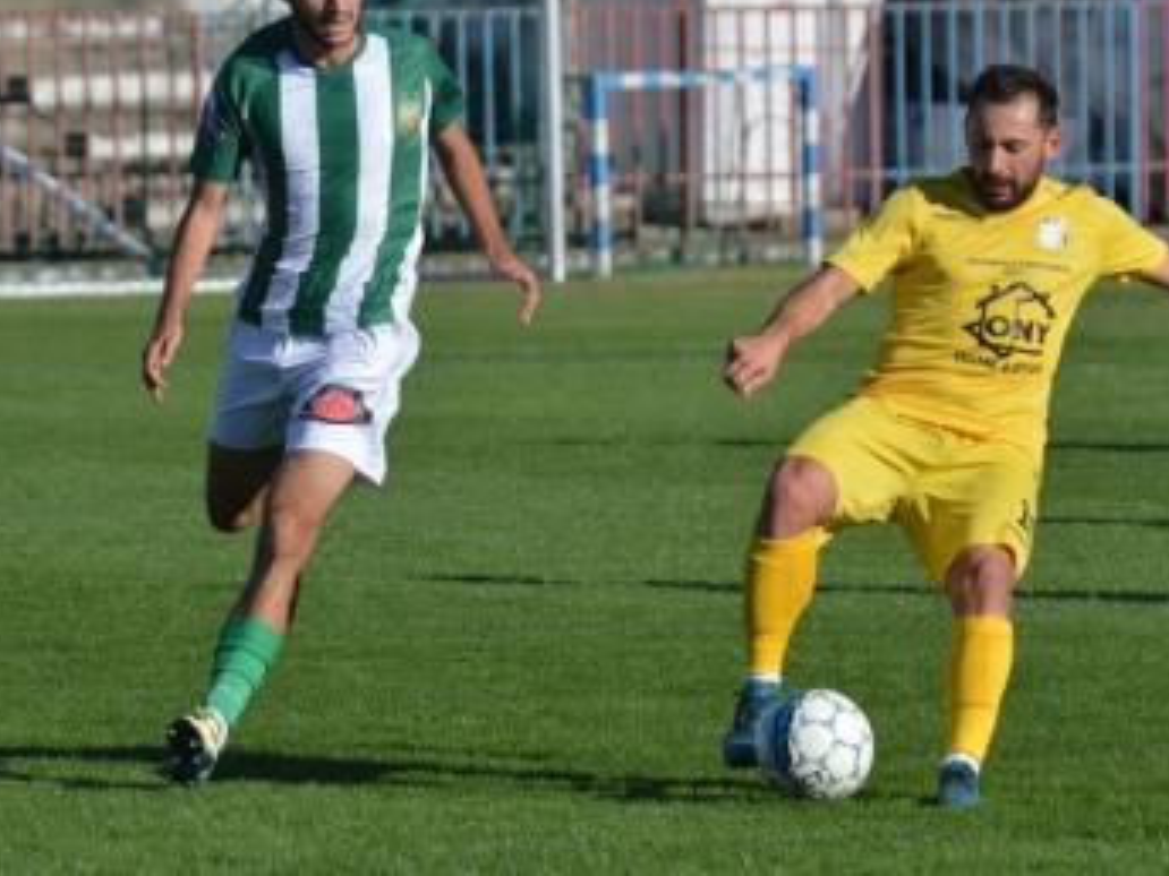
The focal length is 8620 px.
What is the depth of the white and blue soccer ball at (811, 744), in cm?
1754.7
